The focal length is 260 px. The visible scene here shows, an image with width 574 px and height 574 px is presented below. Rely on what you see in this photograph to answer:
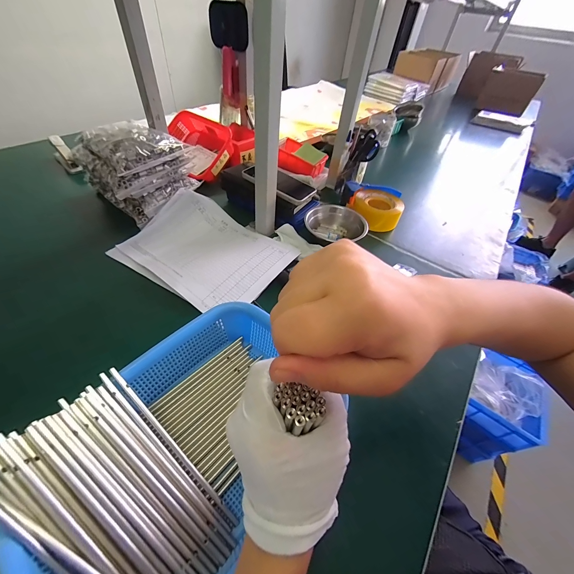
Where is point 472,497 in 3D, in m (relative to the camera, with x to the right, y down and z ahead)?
(0.585, 0.667, 0.828)

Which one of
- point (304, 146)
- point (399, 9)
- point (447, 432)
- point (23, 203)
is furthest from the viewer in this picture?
point (399, 9)

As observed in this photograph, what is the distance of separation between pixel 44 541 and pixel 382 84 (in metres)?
1.814

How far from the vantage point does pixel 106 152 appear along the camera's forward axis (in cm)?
47.8

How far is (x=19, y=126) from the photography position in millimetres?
1181

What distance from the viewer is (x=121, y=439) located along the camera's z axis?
0.251 meters

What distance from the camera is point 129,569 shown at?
0.213 meters

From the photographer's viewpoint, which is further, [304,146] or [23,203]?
[304,146]

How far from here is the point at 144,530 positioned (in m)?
0.227

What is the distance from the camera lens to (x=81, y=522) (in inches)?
8.49

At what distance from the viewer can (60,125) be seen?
130.3 centimetres

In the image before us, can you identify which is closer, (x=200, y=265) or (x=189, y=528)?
(x=189, y=528)

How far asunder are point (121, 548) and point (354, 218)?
1.862ft

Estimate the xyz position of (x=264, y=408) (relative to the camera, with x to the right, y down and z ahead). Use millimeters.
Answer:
(-13, 70, 152)

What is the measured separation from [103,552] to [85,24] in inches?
72.65

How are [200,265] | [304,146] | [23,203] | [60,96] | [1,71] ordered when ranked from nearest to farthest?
1. [200,265]
2. [23,203]
3. [304,146]
4. [1,71]
5. [60,96]

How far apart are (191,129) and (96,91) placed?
1.075 metres

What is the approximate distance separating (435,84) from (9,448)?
2.194 meters

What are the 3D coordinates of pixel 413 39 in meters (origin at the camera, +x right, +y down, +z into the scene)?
(0.901, -1.759, 1.859)

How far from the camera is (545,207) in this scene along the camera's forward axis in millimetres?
2073

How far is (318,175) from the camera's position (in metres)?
0.742

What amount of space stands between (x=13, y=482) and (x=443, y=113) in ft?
7.186
